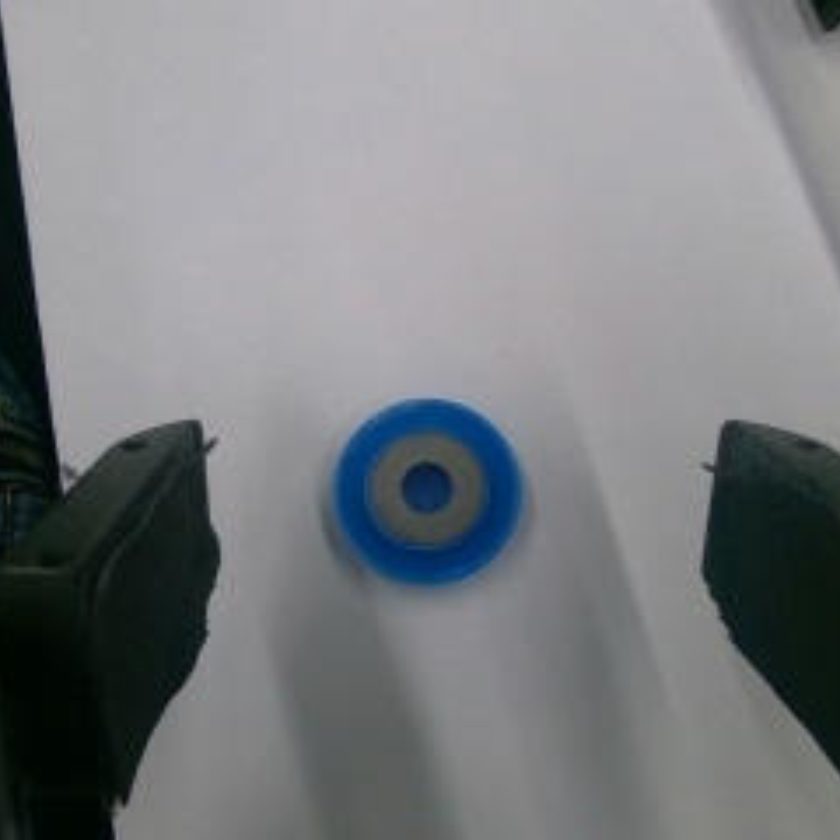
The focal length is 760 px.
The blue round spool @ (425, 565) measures 0.03 m across.
